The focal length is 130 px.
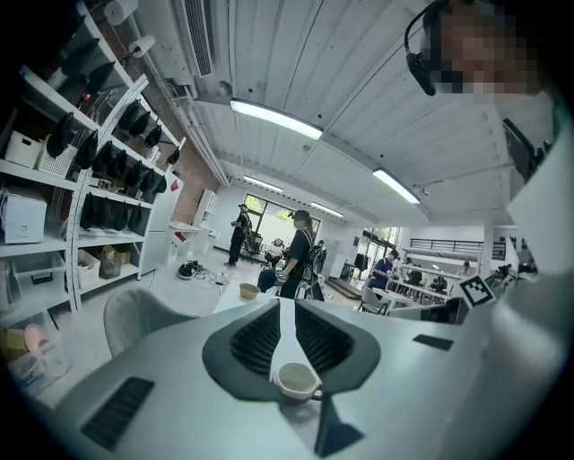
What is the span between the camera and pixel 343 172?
2725mm

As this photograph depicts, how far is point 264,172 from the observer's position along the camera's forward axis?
363.6 centimetres

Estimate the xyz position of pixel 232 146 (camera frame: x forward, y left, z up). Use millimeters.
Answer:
(3020, 1377, 2159)

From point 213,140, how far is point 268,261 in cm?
401.3

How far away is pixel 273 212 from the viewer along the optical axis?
478.7cm

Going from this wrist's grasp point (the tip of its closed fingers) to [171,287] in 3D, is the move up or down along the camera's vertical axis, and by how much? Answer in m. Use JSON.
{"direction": "down", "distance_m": 0.788}

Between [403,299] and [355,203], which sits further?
[355,203]

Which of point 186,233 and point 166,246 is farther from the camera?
point 186,233

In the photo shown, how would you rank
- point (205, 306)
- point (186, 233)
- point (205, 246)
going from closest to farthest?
point (205, 306) → point (186, 233) → point (205, 246)

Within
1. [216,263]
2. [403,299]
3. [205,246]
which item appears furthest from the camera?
[205,246]

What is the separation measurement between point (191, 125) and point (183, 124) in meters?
0.27

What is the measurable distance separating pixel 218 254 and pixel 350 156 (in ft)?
15.02

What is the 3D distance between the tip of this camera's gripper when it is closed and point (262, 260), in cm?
522.3

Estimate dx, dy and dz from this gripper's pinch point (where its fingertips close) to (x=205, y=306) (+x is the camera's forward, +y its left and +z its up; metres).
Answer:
(1.448, 1.114, -0.991)

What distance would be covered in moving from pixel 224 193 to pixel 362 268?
5.82 m

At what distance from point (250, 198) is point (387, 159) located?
4.15 m

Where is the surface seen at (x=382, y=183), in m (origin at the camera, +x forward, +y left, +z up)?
(2.463, -2.060, 1.012)

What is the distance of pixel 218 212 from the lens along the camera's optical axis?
4.65 meters

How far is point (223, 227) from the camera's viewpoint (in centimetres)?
468.8

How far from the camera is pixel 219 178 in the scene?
4.31 metres

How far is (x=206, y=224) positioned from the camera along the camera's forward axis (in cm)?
446.5

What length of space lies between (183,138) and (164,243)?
5.867 feet

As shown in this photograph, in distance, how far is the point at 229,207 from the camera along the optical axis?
4.70 metres

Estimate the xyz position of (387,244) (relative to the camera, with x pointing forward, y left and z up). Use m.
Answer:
(4.474, -3.846, -0.533)

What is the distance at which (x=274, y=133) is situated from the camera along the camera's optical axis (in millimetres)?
2207

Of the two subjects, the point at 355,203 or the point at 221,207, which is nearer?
the point at 355,203

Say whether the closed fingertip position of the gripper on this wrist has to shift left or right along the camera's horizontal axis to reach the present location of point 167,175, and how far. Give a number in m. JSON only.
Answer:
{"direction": "left", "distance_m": 1.571}
